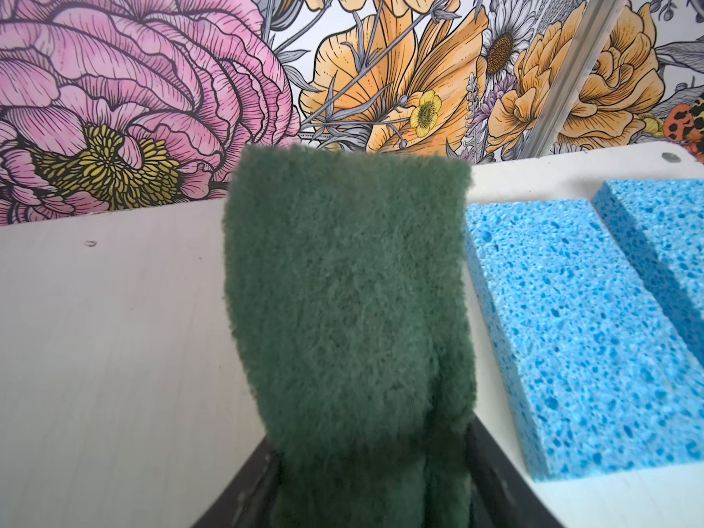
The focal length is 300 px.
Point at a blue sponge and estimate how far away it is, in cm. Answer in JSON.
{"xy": [616, 401], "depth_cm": 11.0}
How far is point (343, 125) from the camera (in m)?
0.38
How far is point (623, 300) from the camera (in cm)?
13.4
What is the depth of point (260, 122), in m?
0.32
